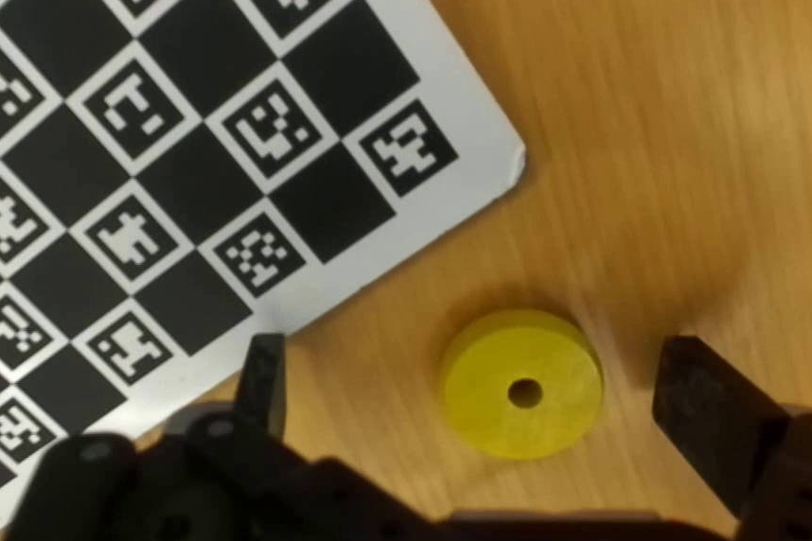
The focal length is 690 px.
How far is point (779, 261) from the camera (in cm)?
15.3
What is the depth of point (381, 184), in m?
0.144
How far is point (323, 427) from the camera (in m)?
0.175
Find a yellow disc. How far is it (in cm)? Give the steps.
Pixel: (519, 420)
Opposite edges: (439, 383), (603, 383)
Span in pixels = 603 − 439 = 164 px
Physical span ≈ 3.6 cm
Depth = focal length × physical span / span in pixels = 690 × 3.6 / 164 = 15.1 cm
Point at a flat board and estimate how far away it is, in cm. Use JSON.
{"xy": [65, 175], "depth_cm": 14.6}
